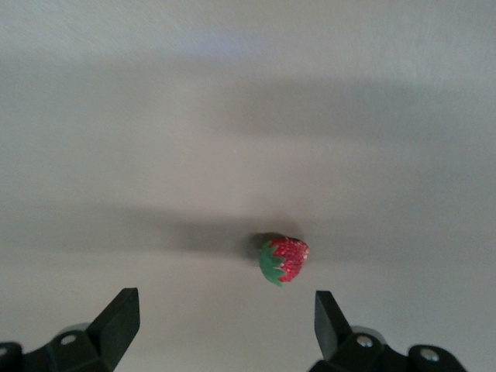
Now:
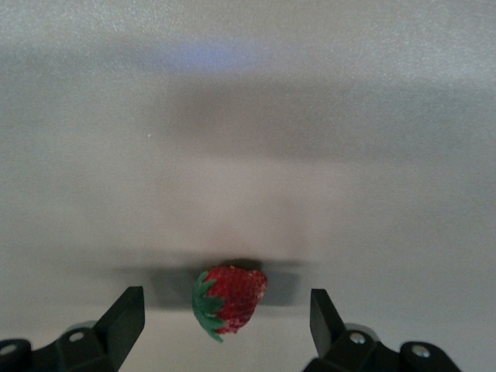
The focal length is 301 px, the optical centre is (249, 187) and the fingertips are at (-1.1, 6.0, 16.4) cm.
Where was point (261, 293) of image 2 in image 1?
[305, 255]
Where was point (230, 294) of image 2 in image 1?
[287, 255]
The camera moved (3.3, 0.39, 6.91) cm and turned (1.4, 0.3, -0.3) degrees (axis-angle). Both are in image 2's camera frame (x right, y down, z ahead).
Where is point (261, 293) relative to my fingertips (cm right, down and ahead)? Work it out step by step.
In image 1: (305, 255)
Lens distortion: small
With the camera's turn undone = (305, 255) rotated by (-1.4, -0.3, 0.3) degrees = (303, 263)
Parallax in x = 303 - 261 = 42 px
Pixels from centre = 303 - 249 = 54 px
Depth = (focal length × move right - pixels from centre × move ahead) / parallax = (301 × 3.3 - 54 × 6.91) / 42 = (993.3 - 373.14) / 42 = 620.16 / 42 = 14.8 cm
Right of the camera = (x - centre x) × depth / focal length = (261 - 249) × 14.8 / 301 = 0.6 cm
Down from the camera = (y - centre y) × depth / focal length = (293 - 187) × 14.8 / 301 = 5.2 cm
From the fingertips = (right, down, depth) - fingertips = (0.6, 5.2, 14.8) - (-1.1, 6.0, 16.4) = (1.7, -0.8, -1.6) cm
Would the fingertips close on that exact spot? yes
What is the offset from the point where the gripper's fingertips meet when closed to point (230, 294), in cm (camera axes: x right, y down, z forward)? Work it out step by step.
In image 1: (287, 255)
Lens distortion: small
With the camera's turn undone = (287, 255) rotated by (-1.4, -0.3, 0.3) degrees = (285, 263)
Parallax in x = 285 - 230 = 55 px
Pixels from centre = 285 - 249 = 36 px
Depth = (focal length × move right - pixels from centre × move ahead) / parallax = (301 × 3.3 - 36 × 6.91) / 55 = (993.3 - 248.76) / 55 = 744.54 / 55 = 13.5 cm
Right of the camera = (x - centre x) × depth / focal length = (230 - 249) × 13.5 / 301 = -0.9 cm
Down from the camera = (y - centre y) × depth / focal length = (294 - 187) × 13.5 / 301 = 4.8 cm
From the fingertips = (right, down, depth) - fingertips = (-0.9, 4.8, 13.5) - (-1.1, 6.0, 16.4) = (0.2, -1.2, -2.9) cm
Would the fingertips close on that exact spot? maybe
